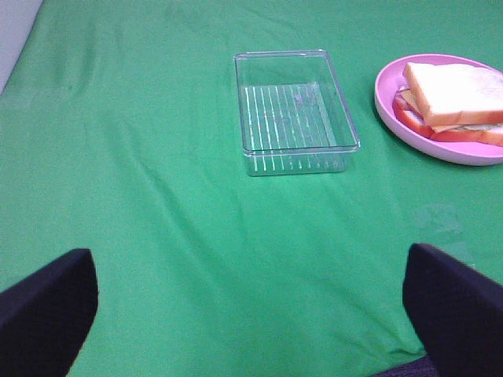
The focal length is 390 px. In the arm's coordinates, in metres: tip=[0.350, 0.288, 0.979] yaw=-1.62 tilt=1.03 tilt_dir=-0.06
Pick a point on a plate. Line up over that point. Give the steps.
Plate: pixel (467, 153)
Going straight down, the gripper lands: below the image
Offset right in the image ≈ 0.262 m
Offset up in the image ≈ 0.246 m
Image right, in the arm's axes = (cos(yaw), sin(yaw)) = (cos(-1.62), sin(-1.62)) = (-0.049, -0.999)
Image up, in the arm's axes = (-sin(yaw), cos(yaw)) = (0.999, -0.049)
Move = offset right × image right + offset up × image up = 0.262 × (-0.049, -0.999) + 0.246 × (0.999, -0.049) = (0.233, -0.274) m
New position = tip + move = (0.350, 0.288) + (0.233, -0.274) = (0.583, 0.014) m
Length of the move = √(0.233² + (-0.274)²) = 0.360 m
Lined up before the move (within 0.02 m)? 0.360 ≥ 0.02, so no
